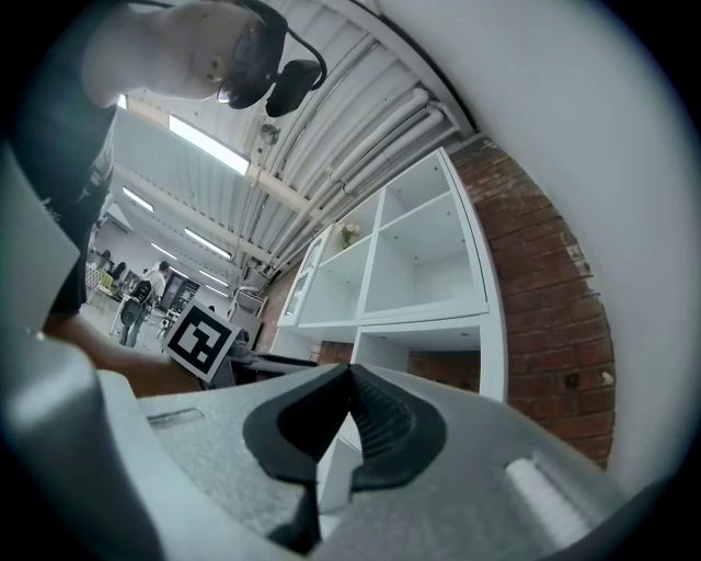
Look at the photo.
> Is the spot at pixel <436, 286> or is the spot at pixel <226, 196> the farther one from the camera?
spot at pixel <226, 196>
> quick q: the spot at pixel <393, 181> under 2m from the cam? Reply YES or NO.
YES.
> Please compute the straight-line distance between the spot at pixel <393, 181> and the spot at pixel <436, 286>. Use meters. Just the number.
0.480
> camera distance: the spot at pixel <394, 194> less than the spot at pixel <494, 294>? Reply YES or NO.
NO.
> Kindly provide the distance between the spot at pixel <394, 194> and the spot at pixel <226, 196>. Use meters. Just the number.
2.813
